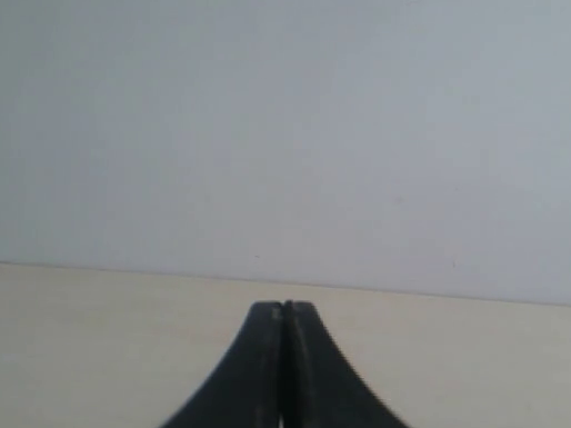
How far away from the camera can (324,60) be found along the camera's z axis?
60.4cm

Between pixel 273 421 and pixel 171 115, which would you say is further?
pixel 171 115

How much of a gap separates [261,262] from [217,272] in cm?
5.9

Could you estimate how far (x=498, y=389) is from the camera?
53.6 centimetres

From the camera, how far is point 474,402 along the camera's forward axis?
0.51m

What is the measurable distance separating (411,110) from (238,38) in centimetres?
21.3

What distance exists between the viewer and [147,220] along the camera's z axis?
67.4 centimetres

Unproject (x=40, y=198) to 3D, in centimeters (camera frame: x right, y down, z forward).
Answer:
(-29.5, -1.9, 66.0)

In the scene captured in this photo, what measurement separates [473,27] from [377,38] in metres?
0.10

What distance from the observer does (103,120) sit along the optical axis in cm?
62.5

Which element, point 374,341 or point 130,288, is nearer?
point 374,341

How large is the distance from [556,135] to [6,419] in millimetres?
627

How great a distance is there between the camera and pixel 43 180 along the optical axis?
25.66 inches

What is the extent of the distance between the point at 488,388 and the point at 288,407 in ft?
1.64

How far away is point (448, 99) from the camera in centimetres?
62.4

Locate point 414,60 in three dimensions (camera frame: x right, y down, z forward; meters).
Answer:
(0.144, -0.171, 0.606)

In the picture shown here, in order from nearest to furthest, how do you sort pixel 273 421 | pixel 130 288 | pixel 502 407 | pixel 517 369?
pixel 273 421, pixel 502 407, pixel 517 369, pixel 130 288

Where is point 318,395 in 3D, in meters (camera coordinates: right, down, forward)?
(0.005, 0.026, 0.080)

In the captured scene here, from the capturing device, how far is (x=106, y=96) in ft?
2.02

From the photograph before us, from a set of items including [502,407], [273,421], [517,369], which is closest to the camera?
[273,421]

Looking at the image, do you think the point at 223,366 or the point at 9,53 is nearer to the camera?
the point at 223,366

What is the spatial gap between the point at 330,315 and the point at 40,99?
1.353 feet

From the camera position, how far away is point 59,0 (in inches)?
22.63
